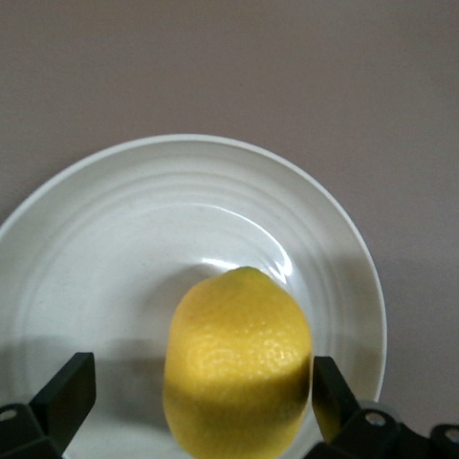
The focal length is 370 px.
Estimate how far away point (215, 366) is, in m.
0.131
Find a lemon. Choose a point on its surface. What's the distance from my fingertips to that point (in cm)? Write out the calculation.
Where the fingertips would meet: pixel (204, 373), depth ≈ 16.4 cm
Lemon: pixel (238, 361), depth ≈ 13.0 cm
Ahead = object depth - fingertip depth = 13.0 - 16.4 = -3.4 cm
Right of the fingertips ≈ 1.4 cm
Down from the fingertips ≈ -1.7 cm
Distance = √(ahead² + right² + down²) = √((-3.4)² + 1.4² + (-1.7)²) = 4.1 cm
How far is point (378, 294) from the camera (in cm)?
19.4
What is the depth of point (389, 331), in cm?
22.5
